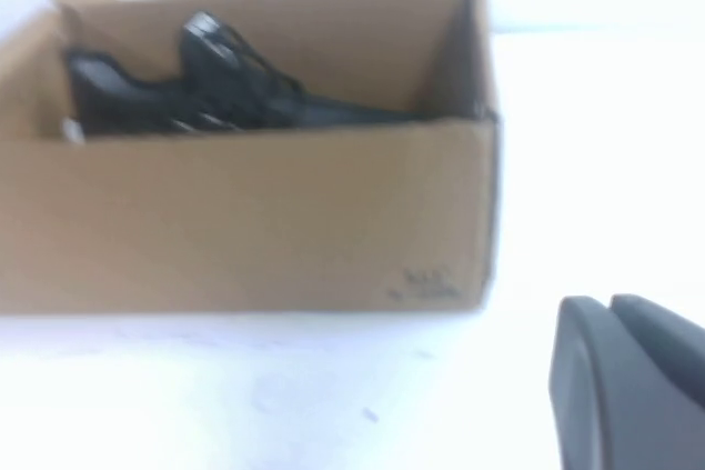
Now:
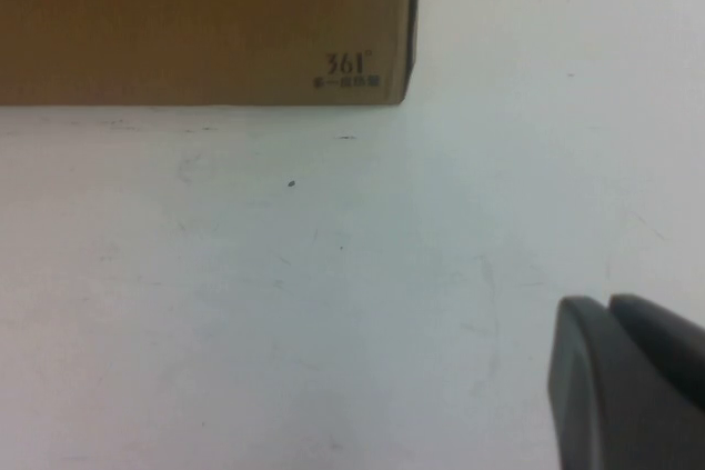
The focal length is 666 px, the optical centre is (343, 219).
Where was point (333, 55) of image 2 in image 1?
[412, 272]
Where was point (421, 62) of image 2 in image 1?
[496, 258]
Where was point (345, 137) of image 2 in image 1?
[424, 353]
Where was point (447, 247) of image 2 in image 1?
out of view
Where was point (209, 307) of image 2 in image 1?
out of view
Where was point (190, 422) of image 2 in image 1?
out of view
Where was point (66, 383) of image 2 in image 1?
out of view
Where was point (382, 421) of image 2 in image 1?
out of view
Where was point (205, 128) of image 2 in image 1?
[282, 341]
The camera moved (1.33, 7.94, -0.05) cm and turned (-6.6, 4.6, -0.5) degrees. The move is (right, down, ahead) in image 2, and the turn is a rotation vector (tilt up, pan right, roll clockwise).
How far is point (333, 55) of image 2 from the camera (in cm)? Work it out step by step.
Match in image 1: (412, 272)
Lens distortion: small
Without the rotation = (412, 272) rotated by (6.6, -4.6, 0.5) degrees = (358, 195)
Parallax in y = 195 - 55 = 140 px
Pixels from centre = 195 - 219 = -24 px
Depth = (focal length * move down - pixels from centre * move ahead) / parallax = (666 * 7.94 - (-24) * (-0.05)) / 140 = (5288.04 - 1.2) / 140 = 5286.84 / 140 = 37.8 cm
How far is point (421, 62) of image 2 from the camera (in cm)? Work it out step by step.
Match in image 1: (496, 258)
Lens distortion: small
Without the rotation = (496, 258) rotated by (6.6, -4.6, 0.5) degrees = (441, 182)
Parallax in y = 182 - 62 = 120 px
Pixels from centre = 182 - 219 = -37 px
Depth = (focal length * move down - pixels from centre * move ahead) / parallax = (666 * 7.94 - (-37) * (-0.05)) / 120 = (5288.04 - 1.85) / 120 = 5286.19 / 120 = 44.1 cm
